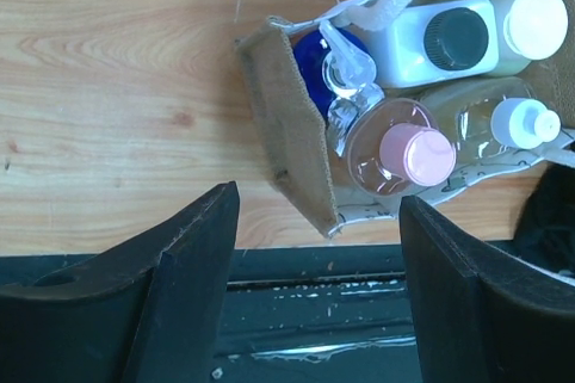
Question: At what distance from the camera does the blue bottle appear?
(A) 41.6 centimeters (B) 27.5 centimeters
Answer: (B) 27.5 centimeters

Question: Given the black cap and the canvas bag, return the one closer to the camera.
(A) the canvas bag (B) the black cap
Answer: (B) the black cap

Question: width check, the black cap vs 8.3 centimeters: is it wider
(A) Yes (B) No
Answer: (B) No

